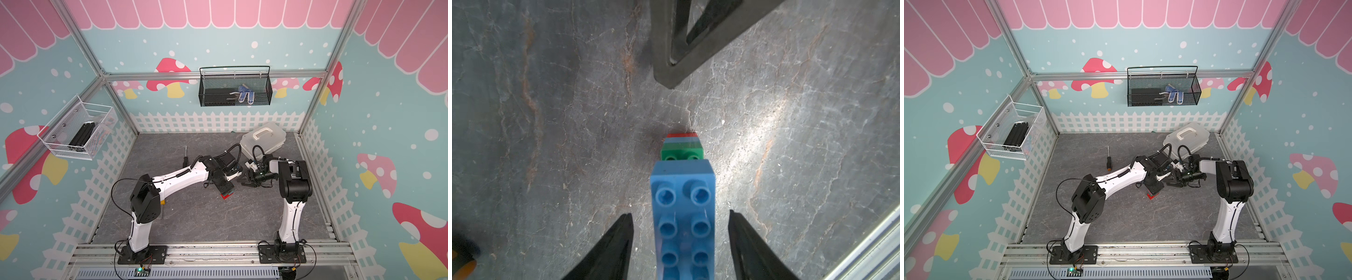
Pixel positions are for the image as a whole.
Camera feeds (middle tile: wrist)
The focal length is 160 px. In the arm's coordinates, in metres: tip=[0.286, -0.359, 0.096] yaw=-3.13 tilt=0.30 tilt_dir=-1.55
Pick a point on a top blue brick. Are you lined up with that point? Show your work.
Top blue brick: at (683, 218)
Where the gripper would land: (677, 225)
Offset right in the image ≈ 0.003 m
Offset up in the image ≈ 0.016 m
Image right, in the arm's axes = (cos(yaw), sin(yaw)) = (cos(-3.13), sin(-3.13)) = (-1.000, -0.012)
Image up, in the arm's axes = (-sin(yaw), cos(yaw)) = (0.012, -1.000)
Move = offset right * image right + offset up * image up = 0.003 * (-1.000, -0.012) + 0.016 * (0.012, -1.000) = (-0.003, -0.016) m
Target = tip + move = (0.286, -0.359) + (-0.003, -0.016) = (0.283, -0.375) m
Length of the move = sqrt((-0.003)^2 + (-0.016)^2) = 0.016 m
Lined up (within 0.02 m)? 0.016 < 0.02, so yes
